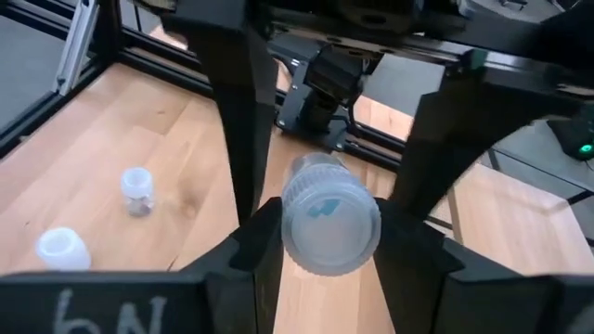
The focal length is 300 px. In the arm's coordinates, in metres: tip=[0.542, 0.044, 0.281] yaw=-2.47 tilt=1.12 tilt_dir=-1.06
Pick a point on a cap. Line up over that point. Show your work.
Cap: pixel (330, 227)
Spot straight below the gripper: (325, 218)
Offset right in the picture ≈ -0.002 m
Offset up in the picture ≈ -0.009 m
Picture right, in the arm's axes = (cos(yaw), sin(yaw)) = (cos(-2.47), sin(-2.47)) = (-0.783, -0.622)
Picture up, in the arm's axes = (-sin(yaw), cos(yaw)) = (0.622, -0.783)
Move = offset right × picture right + offset up × picture up = -0.002 × (-0.783, -0.622) + (-0.009) × (0.622, -0.783) = (-0.004, 0.008) m
Goal = tip + move = (0.542, 0.044) + (-0.004, 0.008) = (0.538, 0.052) m
Length of the move = √((-0.004)² + 0.008²) = 0.009 m
Lined up already (within 0.02 m)? 0.009 < 0.02, so yes
